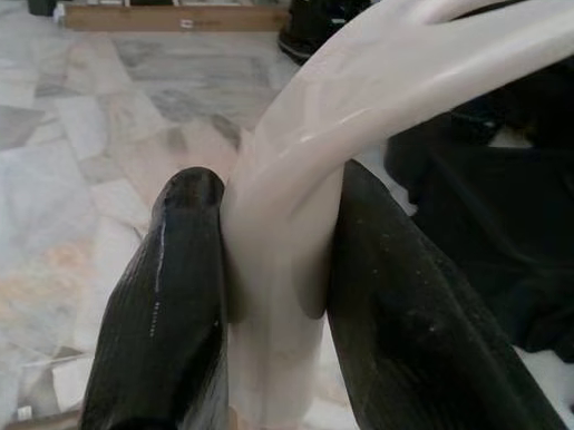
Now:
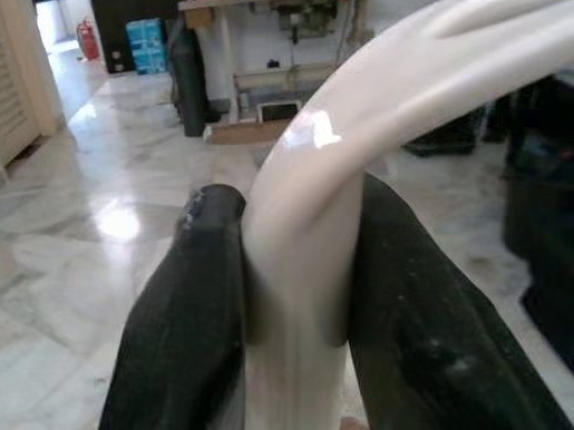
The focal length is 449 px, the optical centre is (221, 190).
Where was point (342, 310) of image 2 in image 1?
on the gripper
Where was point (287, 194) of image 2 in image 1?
moved
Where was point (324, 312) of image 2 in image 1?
on the gripper
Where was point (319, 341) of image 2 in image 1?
on the gripper
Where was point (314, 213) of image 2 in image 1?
moved
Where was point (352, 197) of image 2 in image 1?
on the gripper
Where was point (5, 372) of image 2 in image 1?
out of view
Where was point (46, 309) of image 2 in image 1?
out of view
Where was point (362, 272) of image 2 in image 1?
on the gripper
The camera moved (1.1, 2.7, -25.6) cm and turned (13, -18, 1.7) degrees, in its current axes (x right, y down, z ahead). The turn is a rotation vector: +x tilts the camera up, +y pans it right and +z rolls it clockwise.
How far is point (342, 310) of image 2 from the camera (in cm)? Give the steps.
In image 1: it moves with the camera, so can't triangulate
Depth by eye ≈ 7.5 cm
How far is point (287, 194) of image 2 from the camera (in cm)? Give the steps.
In image 1: it moved, so can't triangulate
Depth by eye ≈ 6.4 cm
